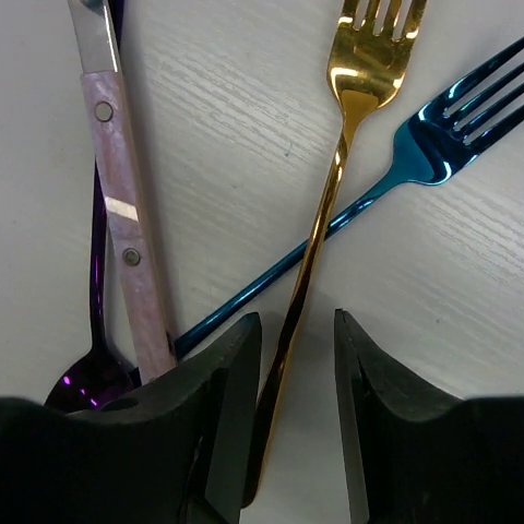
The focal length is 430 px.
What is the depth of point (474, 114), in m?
0.14
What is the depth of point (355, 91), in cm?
13.5
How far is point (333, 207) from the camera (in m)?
0.15
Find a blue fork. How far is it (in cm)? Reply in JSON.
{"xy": [439, 141], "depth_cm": 13.9}
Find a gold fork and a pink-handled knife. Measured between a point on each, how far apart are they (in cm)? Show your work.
Gold fork: pixel (367, 66), depth: about 13.3 cm
Pink-handled knife: pixel (103, 81), depth: about 12.8 cm
Difference across the image: about 8.0 cm
Depth difference = 13.3 - 12.8 = 0.5 cm
Straight-line distance = sqrt(difference across the image^2 + depth difference^2) = sqrt(8.0^2 + 0.5^2) = 8.0 cm
